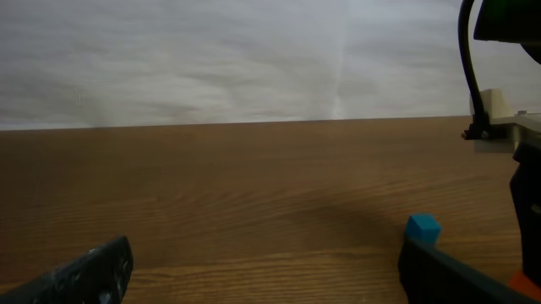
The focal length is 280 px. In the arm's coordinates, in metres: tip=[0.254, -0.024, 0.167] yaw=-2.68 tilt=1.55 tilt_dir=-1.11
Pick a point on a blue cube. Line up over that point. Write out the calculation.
Blue cube: pixel (423, 227)
Going straight down, the gripper lands: below the picture
Error right in the picture ≈ 0.179 m
Error up in the picture ≈ 0.183 m
Picture right, in the arm's axes = (cos(yaw), sin(yaw)) = (cos(-2.68), sin(-2.68)) = (-0.895, -0.445)
Picture up, in the arm's axes = (-sin(yaw), cos(yaw)) = (0.445, -0.895)
Move = error right × picture right + error up × picture up = 0.179 × (-0.895, -0.445) + 0.183 × (0.445, -0.895) = (-0.079, -0.243) m
Goal = tip + move = (0.254, -0.024) + (-0.079, -0.243) = (0.175, -0.267) m
Length of the move = √((-0.079)² + (-0.243)²) = 0.256 m
Lined up before the move (within 0.02 m)? 0.256 ≥ 0.02, so no
